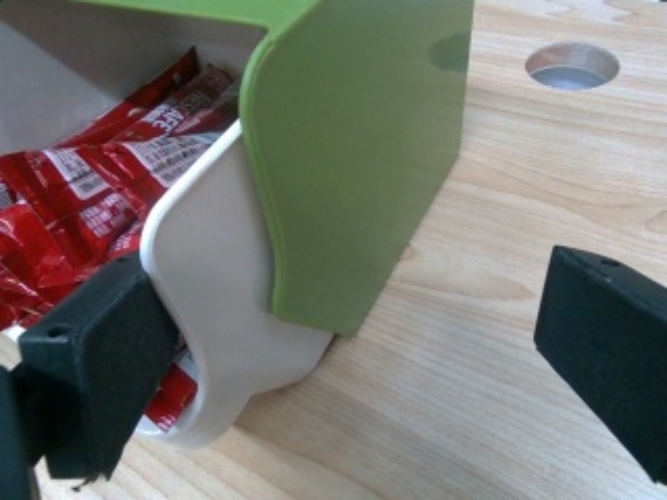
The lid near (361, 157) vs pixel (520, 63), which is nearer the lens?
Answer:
The lid near (361, 157)
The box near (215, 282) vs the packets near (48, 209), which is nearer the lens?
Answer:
The box
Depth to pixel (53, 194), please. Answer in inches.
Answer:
Roughly 5.1 inches
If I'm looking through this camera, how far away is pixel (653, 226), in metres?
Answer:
Roughly 0.200 metres
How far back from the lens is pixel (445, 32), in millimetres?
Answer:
Roughly 164 millimetres
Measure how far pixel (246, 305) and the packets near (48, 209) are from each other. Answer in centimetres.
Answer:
Roughly 7.2 centimetres
